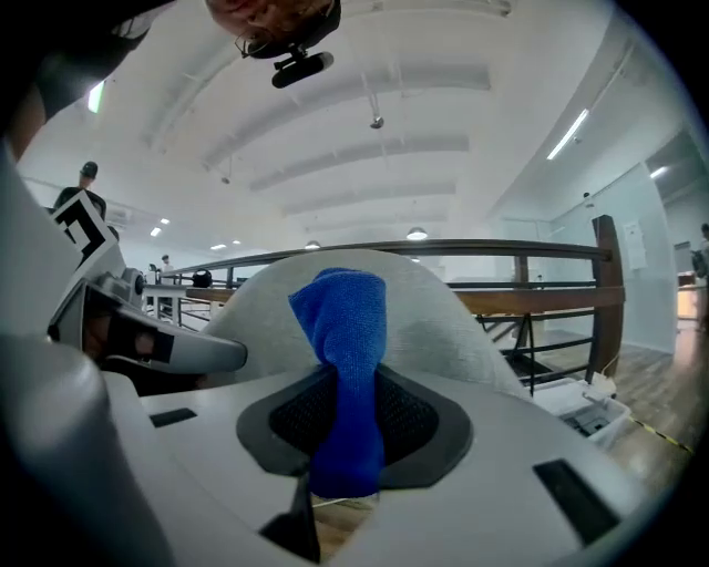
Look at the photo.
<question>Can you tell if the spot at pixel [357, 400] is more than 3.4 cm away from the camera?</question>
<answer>Yes.</answer>
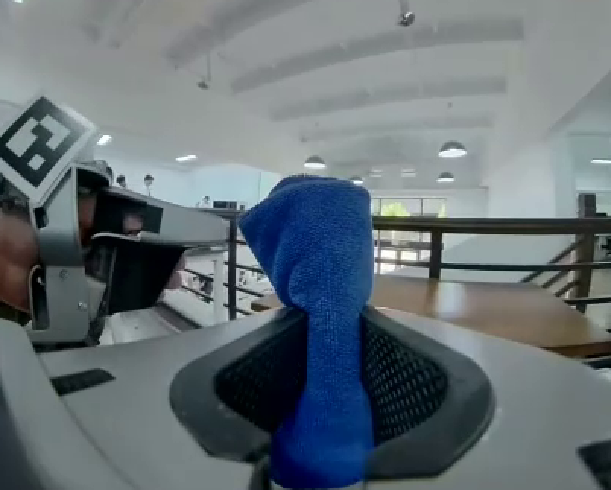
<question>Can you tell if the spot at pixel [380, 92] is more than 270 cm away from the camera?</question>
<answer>Yes.</answer>
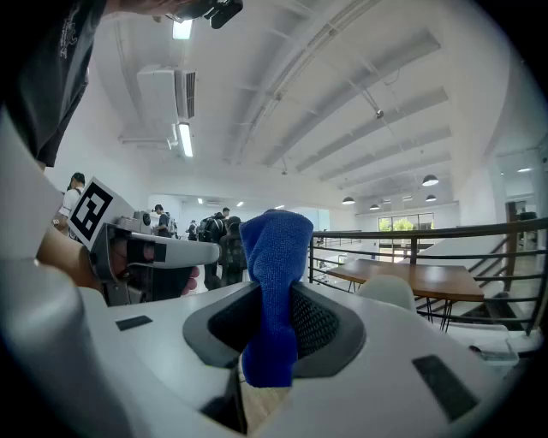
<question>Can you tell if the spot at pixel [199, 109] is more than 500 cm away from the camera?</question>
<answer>No.</answer>
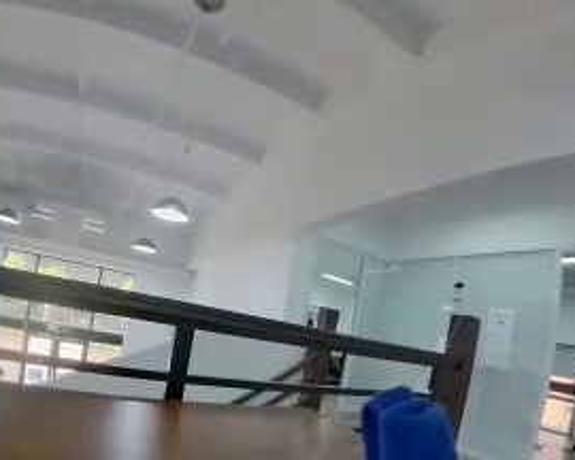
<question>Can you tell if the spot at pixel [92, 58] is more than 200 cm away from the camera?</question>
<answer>Yes.</answer>
